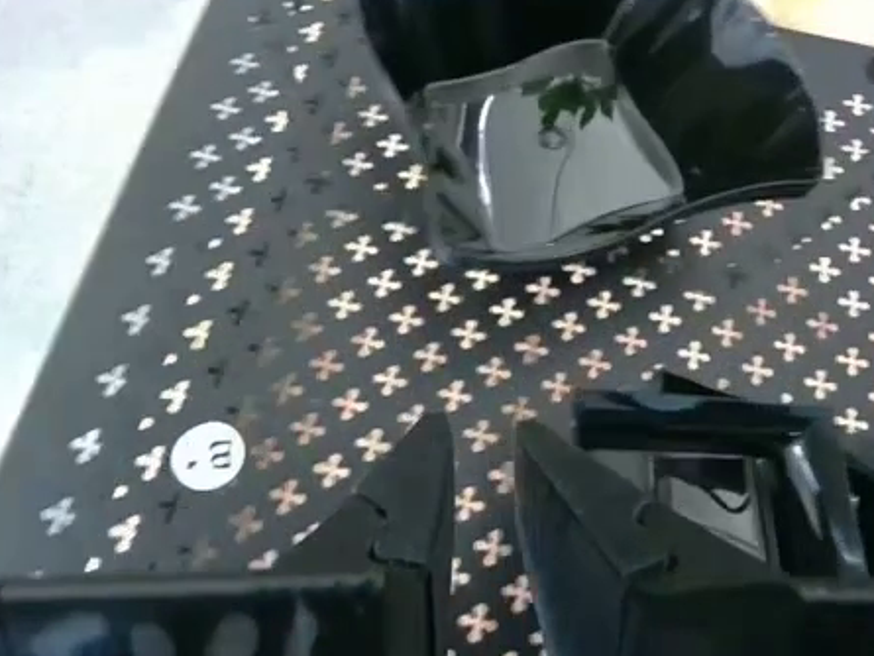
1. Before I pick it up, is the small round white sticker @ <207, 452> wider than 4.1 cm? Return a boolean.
False
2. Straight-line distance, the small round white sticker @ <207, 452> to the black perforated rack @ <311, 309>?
4 cm
